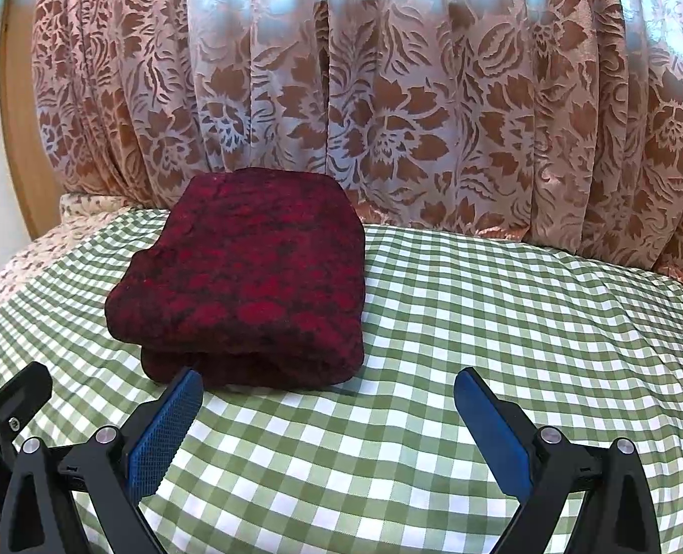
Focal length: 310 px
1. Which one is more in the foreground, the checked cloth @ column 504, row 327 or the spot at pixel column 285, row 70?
the checked cloth @ column 504, row 327
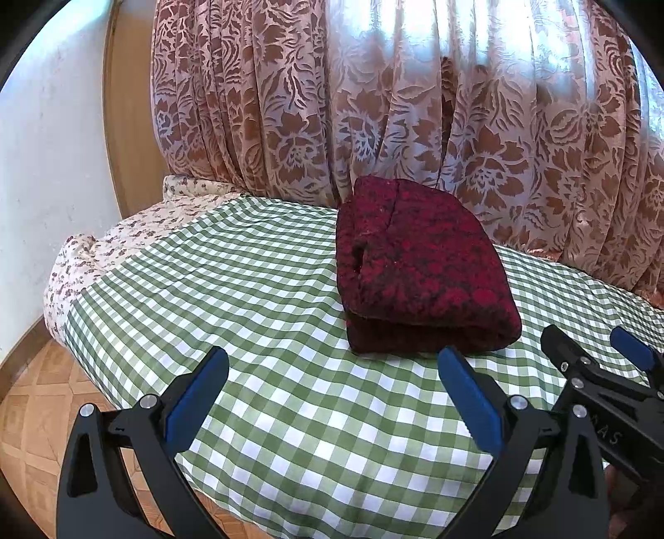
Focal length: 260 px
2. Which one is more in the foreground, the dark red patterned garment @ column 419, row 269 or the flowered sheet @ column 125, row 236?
the dark red patterned garment
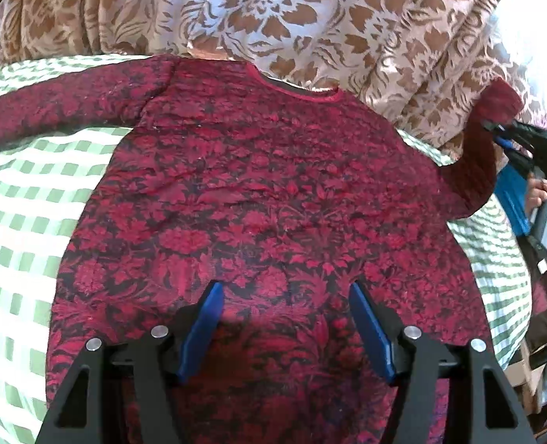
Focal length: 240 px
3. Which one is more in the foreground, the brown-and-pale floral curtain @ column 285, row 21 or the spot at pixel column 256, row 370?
the spot at pixel column 256, row 370
